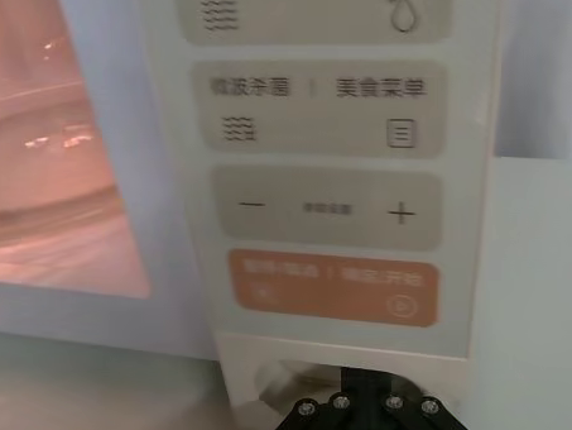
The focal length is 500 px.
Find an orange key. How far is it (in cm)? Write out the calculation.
Location: (333, 287)
Endpoints: (232, 279), (437, 296)
Span in the image = sqrt((437 - 232)**2 + (296 - 279)**2) = 206 px
Physical span ~ 5.8 cm
Distance = focal length * physical span / span in the image = 500 * 5.8 / 206 = 14.1 cm
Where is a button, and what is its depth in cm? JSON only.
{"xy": [267, 378], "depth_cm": 16.4}
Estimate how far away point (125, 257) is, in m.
0.225
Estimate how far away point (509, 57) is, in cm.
42.7
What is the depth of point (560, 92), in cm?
43.1
